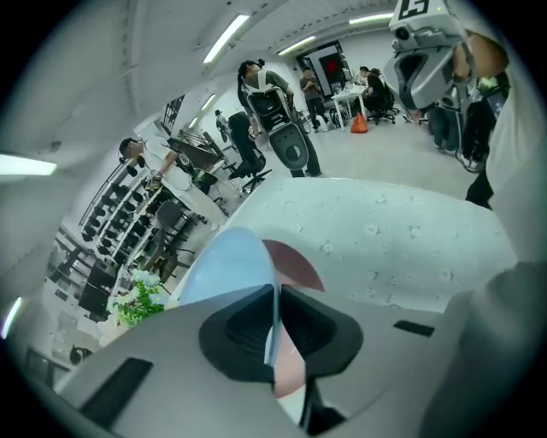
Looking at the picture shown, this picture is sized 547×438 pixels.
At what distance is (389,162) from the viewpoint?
1307 millimetres

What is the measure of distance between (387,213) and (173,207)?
2.736m

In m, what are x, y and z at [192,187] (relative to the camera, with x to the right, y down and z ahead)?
(-1.008, -0.403, 1.397)

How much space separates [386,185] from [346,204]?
0.360 ft

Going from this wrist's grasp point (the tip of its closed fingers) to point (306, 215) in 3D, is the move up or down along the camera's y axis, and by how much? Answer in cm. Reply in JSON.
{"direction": "up", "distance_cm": 6.6}

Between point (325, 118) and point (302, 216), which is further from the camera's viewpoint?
point (325, 118)

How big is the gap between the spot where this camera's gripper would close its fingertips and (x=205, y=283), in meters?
0.133

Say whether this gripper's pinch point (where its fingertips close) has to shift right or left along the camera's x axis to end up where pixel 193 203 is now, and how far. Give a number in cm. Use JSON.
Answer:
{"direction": "left", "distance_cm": 103.8}

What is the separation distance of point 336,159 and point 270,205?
1918 millimetres

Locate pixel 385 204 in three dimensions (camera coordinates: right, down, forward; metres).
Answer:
(0.221, -0.032, 0.212)

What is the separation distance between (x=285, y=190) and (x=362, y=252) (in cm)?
27.2

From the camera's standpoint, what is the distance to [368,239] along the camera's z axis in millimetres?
192

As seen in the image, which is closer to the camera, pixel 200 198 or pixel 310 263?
pixel 310 263

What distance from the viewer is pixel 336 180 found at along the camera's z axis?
0.316 m

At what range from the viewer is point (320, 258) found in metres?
0.215

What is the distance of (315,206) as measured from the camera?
0.294m

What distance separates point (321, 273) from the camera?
19.8 centimetres

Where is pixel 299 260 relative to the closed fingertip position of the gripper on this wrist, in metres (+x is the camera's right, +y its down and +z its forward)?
(0.029, 0.008, 0.082)

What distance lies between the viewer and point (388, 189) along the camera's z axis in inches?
8.91

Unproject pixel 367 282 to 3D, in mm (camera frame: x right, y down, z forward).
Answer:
(135, 91, 156)

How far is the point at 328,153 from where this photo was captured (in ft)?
6.407

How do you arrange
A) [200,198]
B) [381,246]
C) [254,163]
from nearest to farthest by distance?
[381,246]
[200,198]
[254,163]

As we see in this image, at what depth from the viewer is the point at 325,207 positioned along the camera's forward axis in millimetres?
280

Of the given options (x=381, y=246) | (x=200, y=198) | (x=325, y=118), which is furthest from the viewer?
(x=325, y=118)

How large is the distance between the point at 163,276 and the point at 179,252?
0.935 m

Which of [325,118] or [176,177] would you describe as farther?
[325,118]

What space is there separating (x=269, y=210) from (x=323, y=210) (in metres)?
0.148
